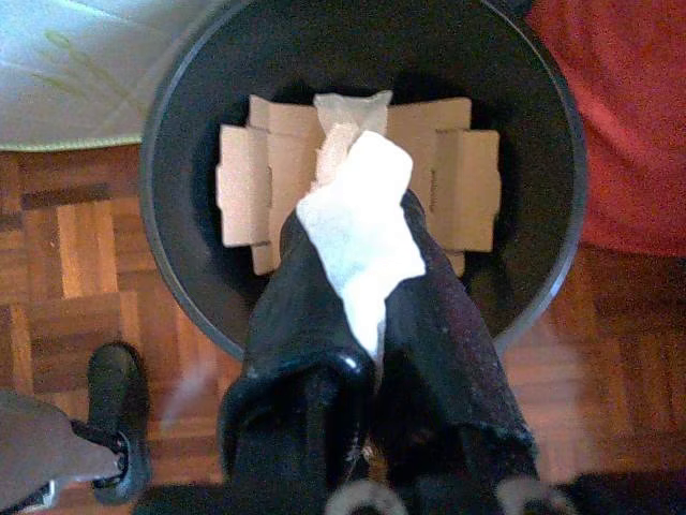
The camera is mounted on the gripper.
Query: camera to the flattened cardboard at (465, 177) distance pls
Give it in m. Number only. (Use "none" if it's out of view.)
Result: 0.350
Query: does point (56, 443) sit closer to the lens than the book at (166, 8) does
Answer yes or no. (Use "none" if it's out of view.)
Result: none
